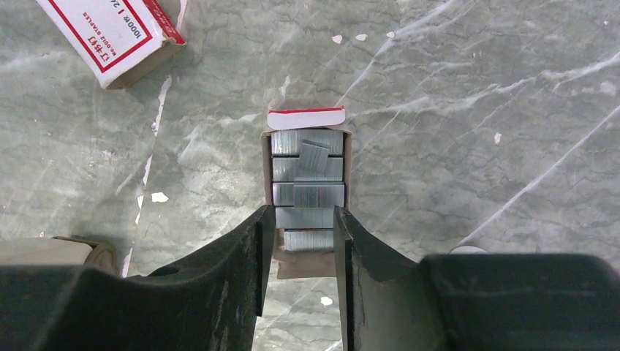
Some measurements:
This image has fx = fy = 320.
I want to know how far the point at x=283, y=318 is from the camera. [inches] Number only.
7.7
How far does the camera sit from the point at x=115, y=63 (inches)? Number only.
5.2
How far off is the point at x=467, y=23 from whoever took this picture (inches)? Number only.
5.6
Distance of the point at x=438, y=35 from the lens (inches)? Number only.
5.7
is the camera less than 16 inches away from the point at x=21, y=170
Yes
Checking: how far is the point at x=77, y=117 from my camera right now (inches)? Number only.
6.1
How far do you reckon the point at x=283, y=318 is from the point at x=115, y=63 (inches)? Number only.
6.4
